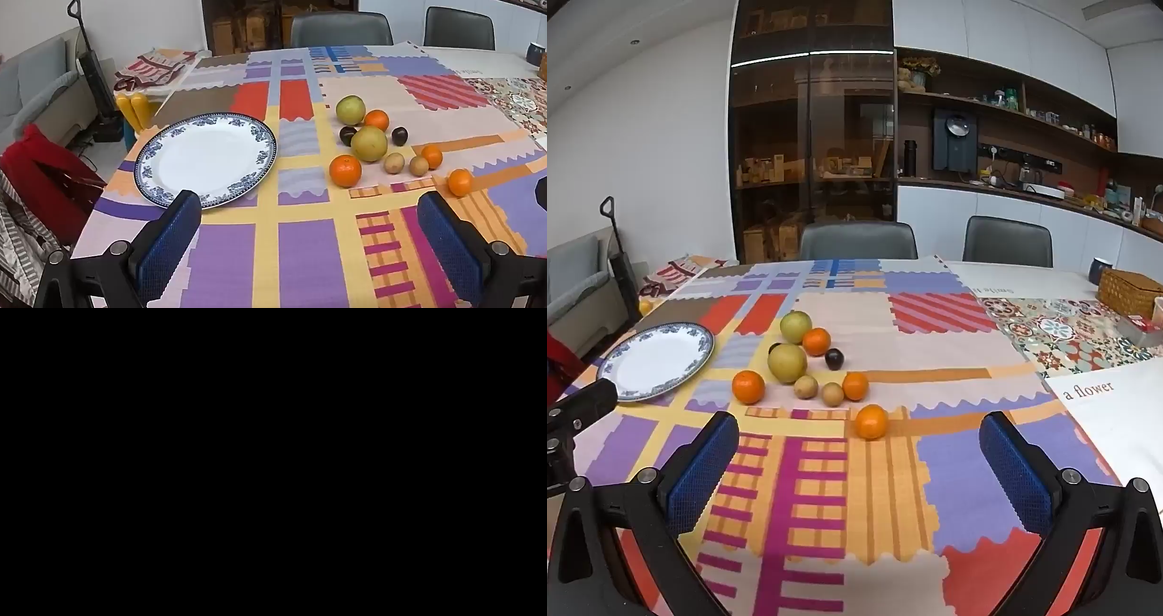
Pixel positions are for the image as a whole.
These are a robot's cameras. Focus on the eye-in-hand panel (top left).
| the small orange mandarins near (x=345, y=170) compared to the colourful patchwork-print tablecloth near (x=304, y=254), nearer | the colourful patchwork-print tablecloth |
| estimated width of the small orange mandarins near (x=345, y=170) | 4.0 cm |
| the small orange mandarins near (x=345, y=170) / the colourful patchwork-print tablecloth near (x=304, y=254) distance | 11.2 cm |
